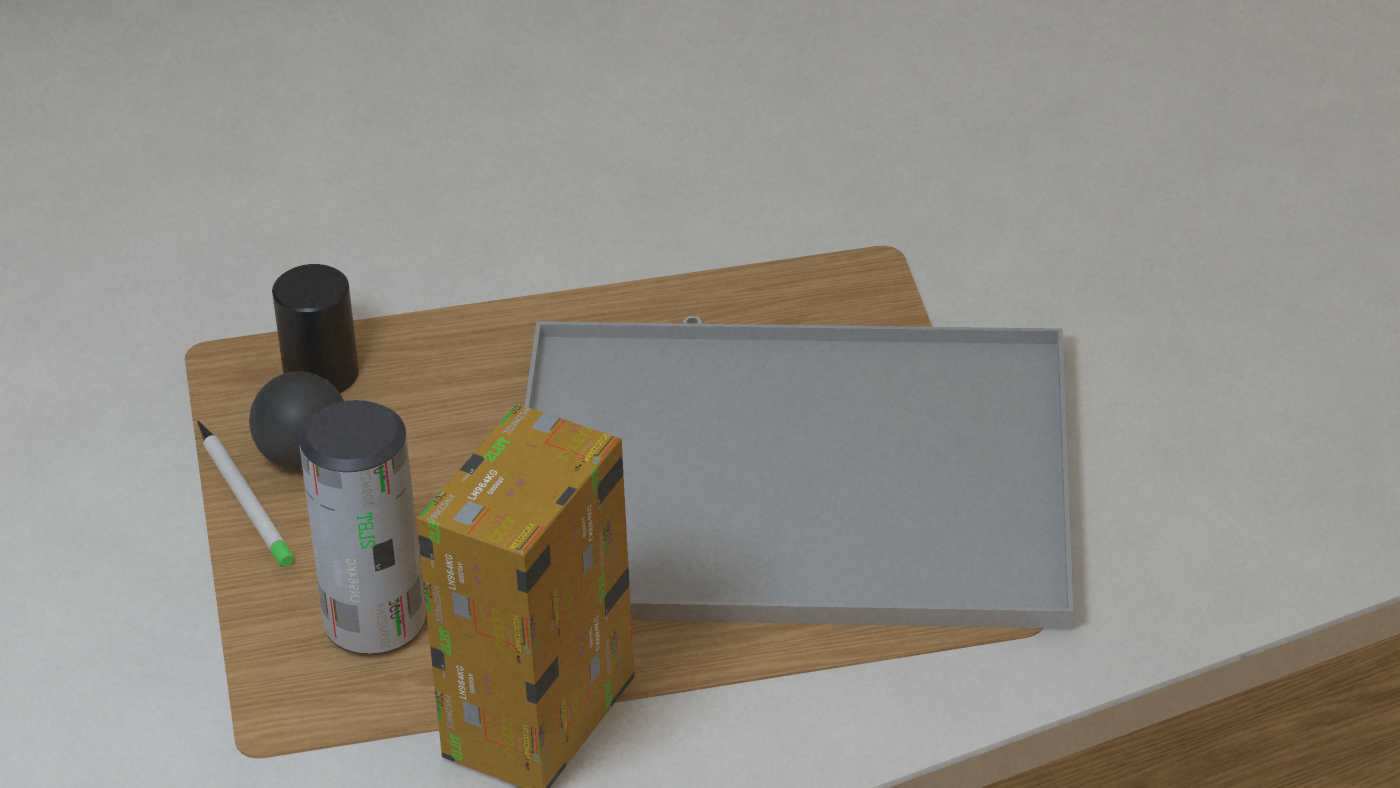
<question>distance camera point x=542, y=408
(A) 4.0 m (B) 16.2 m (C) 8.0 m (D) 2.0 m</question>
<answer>D</answer>
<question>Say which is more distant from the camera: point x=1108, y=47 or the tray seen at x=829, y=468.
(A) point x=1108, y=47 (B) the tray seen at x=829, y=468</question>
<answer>A</answer>
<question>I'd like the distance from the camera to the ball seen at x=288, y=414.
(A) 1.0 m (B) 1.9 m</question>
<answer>B</answer>
